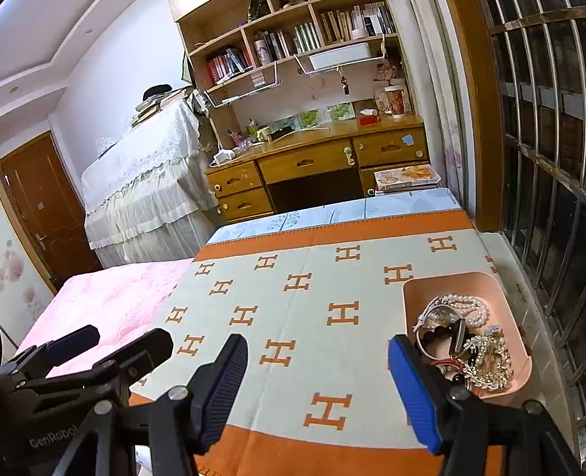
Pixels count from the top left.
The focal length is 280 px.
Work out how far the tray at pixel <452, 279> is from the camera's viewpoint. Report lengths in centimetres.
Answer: Roughly 30.7 centimetres from the viewpoint.
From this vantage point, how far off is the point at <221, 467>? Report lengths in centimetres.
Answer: About 22.4 centimetres.
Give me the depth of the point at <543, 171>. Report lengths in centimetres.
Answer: Maybe 48.7 centimetres.
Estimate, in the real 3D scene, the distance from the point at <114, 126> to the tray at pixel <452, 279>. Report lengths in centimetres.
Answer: Best guess: 254.9 centimetres.
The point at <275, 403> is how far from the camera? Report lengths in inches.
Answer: Approximately 11.3 inches.
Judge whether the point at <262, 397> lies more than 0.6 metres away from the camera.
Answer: No
